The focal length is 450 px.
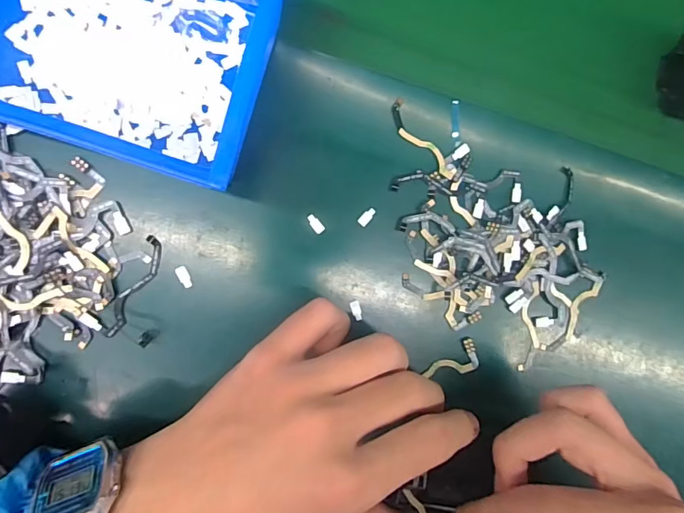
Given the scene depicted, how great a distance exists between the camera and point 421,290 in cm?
24.8

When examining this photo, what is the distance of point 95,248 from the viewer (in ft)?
0.72

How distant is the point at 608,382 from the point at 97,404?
0.28 m

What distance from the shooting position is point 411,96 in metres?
0.24

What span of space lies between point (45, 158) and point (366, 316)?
179 mm

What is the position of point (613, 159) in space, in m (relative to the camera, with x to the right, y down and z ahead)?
(0.158, -0.056, 0.264)

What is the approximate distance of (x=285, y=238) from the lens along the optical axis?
237 millimetres

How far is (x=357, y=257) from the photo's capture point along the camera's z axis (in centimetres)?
24.4

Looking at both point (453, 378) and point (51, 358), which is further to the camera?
point (453, 378)

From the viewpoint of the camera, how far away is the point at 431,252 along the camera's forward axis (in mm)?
247

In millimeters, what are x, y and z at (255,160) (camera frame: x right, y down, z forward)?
(-44, -49, 230)

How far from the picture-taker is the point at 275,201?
23.5 centimetres

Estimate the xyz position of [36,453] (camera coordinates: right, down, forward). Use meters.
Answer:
(-0.134, 0.087, 0.198)

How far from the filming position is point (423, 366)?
0.820 ft

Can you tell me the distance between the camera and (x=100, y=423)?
0.749 feet

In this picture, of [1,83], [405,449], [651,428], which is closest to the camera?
[405,449]

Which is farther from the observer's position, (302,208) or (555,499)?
(302,208)

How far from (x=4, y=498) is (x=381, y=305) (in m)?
0.18

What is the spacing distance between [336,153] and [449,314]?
0.352 ft

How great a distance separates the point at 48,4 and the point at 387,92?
0.549 feet

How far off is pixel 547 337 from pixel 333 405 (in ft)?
0.48

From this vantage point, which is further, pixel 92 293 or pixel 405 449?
pixel 92 293

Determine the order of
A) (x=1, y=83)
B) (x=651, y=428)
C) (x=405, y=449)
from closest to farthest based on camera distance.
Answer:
(x=405, y=449) < (x=1, y=83) < (x=651, y=428)
